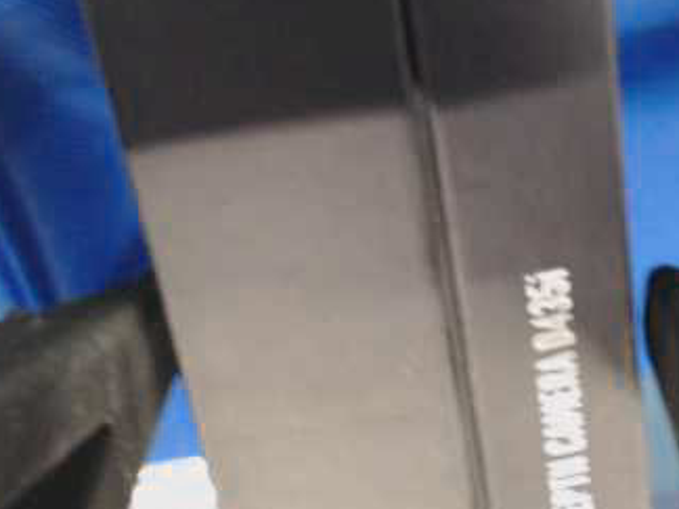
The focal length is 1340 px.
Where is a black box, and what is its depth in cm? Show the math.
Location: (367, 235)
Endpoints: (151, 246), (623, 210)
Size in the image = √((623 - 151)² + (246 - 210)²) = 473 px
Actual size ≈ 4.9 cm
Depth = focal length · actual size / size in the image = 1340 · 4.9 / 473 = 13.9 cm
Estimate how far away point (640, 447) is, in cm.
15.7
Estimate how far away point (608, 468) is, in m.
0.158
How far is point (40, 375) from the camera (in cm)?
12.3
